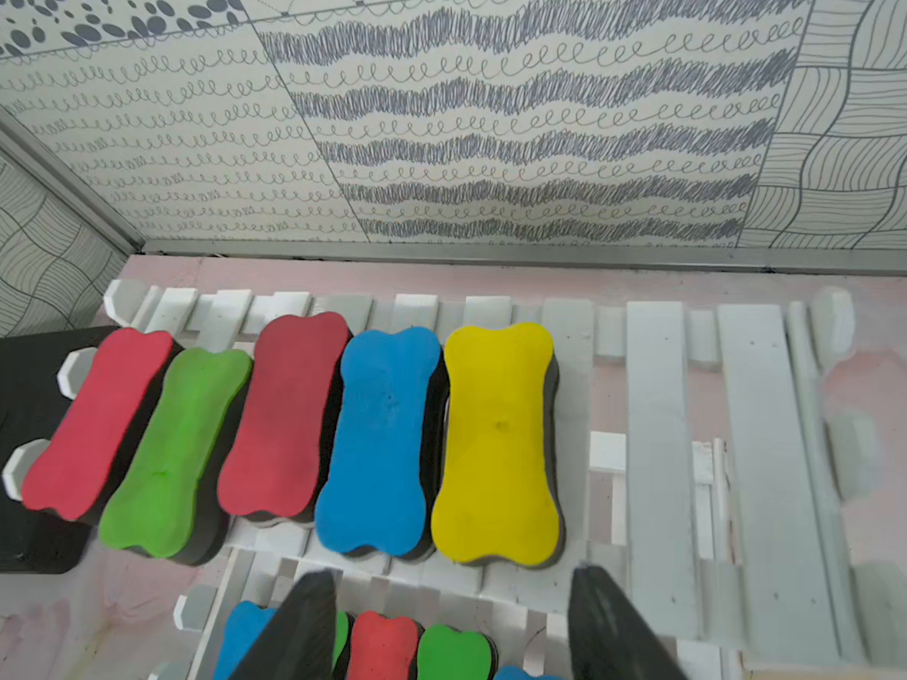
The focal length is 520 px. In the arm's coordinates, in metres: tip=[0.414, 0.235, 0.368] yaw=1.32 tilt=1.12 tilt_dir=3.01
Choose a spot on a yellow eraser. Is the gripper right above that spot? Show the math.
Yellow eraser: pixel (496, 512)
Going straight down, the gripper lands at: (543, 671)
Error right in the image ~ 0.003 m
Error up in the image ~ 0.026 m
Image right, in the arm's axes = (cos(yaw), sin(yaw)) = (cos(1.32), sin(1.32)) = (0.248, 0.969)
Image up, in the arm's axes = (-sin(yaw), cos(yaw)) = (-0.969, 0.248)
Move = error right * image right + error up * image up = 0.003 * (0.248, 0.969) + 0.026 * (-0.969, 0.248) = (-0.024, 0.009) m
Target = tip + move = (0.414, 0.235) + (-0.024, 0.009) = (0.390, 0.244) m
Distance to move = sqrt((-0.024)**2 + 0.009**2) = 0.026 m
Lined up (within 0.02 m)? 0.026 >= 0.02, so no
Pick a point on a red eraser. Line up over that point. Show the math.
Red eraser: pixel (272, 473)
Going straight down, the gripper lands at: (543, 671)
Error right in the image ~ -0.072 m
Error up in the image ~ 0.043 m
Image right, in the arm's axes = (cos(yaw), sin(yaw)) = (cos(1.32), sin(1.32)) = (0.248, 0.969)
Image up, in the arm's axes = (-sin(yaw), cos(yaw)) = (-0.969, 0.248)
Move = error right * image right + error up * image up = -0.072 * (0.248, 0.969) + 0.043 * (-0.969, 0.248) = (-0.060, -0.059) m
Target = tip + move = (0.414, 0.235) + (-0.060, -0.059) = (0.354, 0.176) m
Distance to move = sqrt((-0.060)**2 + (-0.059)**2) = 0.084 m
Already lined up (within 0.02 m)? 0.084 >= 0.02, so no
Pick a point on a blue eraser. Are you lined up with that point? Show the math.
Blue eraser: pixel (379, 490)
Going straight down, the gripper lands at: (543, 671)
Error right in the image ~ -0.034 m
Error up in the image ~ 0.036 m
Image right, in the arm's axes = (cos(yaw), sin(yaw)) = (cos(1.32), sin(1.32)) = (0.248, 0.969)
Image up, in the arm's axes = (-sin(yaw), cos(yaw)) = (-0.969, 0.248)
Move = error right * image right + error up * image up = -0.034 * (0.248, 0.969) + 0.036 * (-0.969, 0.248) = (-0.043, -0.024) m
Target = tip + move = (0.414, 0.235) + (-0.043, -0.024) = (0.371, 0.211) m
Distance to move = sqrt((-0.043)**2 + (-0.024)**2) = 0.049 m
Lined up (within 0.02 m)? 0.049 >= 0.02, so no
